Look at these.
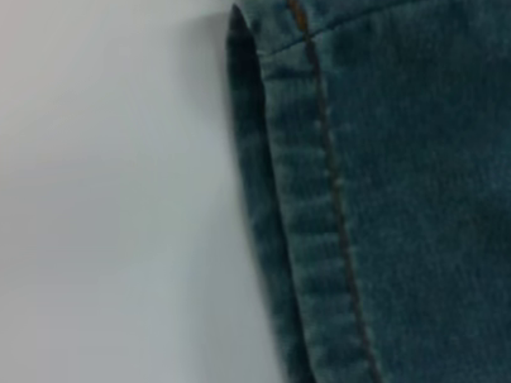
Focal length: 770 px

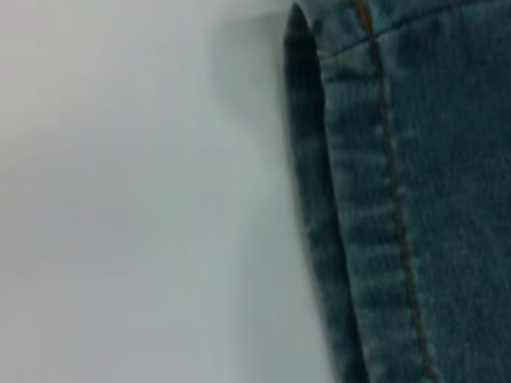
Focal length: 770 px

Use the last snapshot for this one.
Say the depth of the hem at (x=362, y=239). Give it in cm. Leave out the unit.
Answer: 21.0
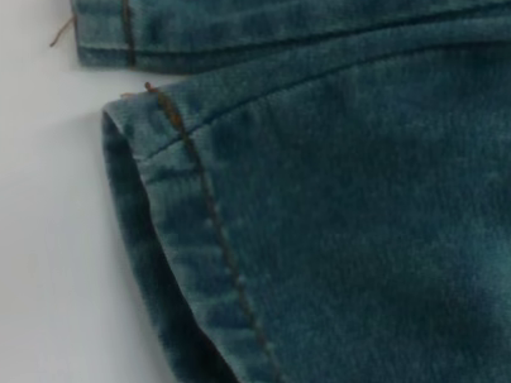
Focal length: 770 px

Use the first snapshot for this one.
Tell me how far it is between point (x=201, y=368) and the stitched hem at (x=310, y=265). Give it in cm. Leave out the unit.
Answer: 4.2
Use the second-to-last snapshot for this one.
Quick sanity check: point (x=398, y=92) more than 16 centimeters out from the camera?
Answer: Yes.
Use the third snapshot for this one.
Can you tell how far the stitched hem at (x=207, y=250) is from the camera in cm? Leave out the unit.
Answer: 21.6
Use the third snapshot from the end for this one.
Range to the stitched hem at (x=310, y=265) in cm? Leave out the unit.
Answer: 21.9
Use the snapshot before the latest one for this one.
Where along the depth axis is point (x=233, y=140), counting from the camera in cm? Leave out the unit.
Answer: 22.2
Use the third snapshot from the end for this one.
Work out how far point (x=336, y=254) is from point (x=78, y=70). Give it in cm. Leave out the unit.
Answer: 9.7
